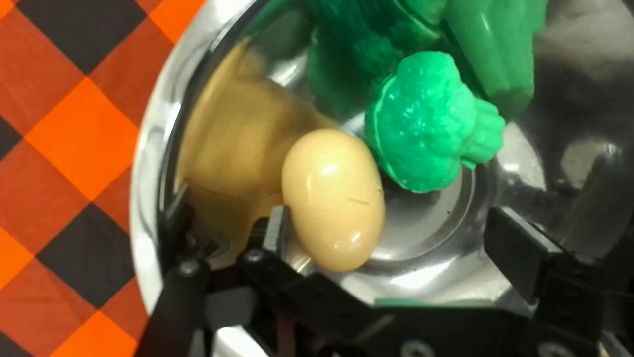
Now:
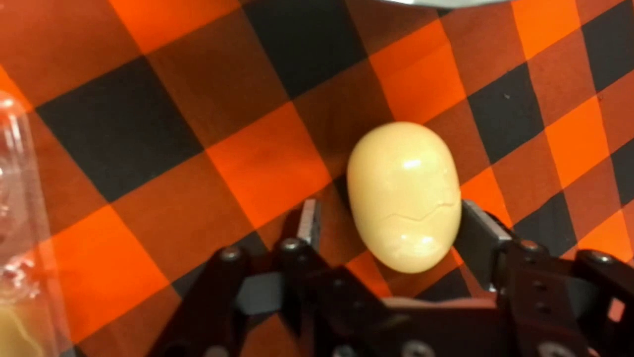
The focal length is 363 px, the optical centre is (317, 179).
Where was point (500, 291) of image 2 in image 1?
on the gripper
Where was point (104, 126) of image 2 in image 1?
out of view
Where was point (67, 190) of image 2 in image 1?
out of view
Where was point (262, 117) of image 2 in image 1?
out of view
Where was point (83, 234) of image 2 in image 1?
out of view
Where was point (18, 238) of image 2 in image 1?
out of view
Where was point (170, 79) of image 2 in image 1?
out of view
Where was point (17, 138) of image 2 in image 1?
out of view
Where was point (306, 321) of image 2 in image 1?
on the gripper
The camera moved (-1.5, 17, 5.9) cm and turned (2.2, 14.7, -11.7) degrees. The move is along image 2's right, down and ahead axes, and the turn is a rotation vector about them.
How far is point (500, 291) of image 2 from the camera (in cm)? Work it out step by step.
Match in image 1: it moves with the camera, so can't triangulate
Estimated depth ≈ 13.0 cm
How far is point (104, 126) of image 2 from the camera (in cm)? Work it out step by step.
Match in image 1: out of view, so can't triangulate
Estimated depth ≈ 13.3 cm
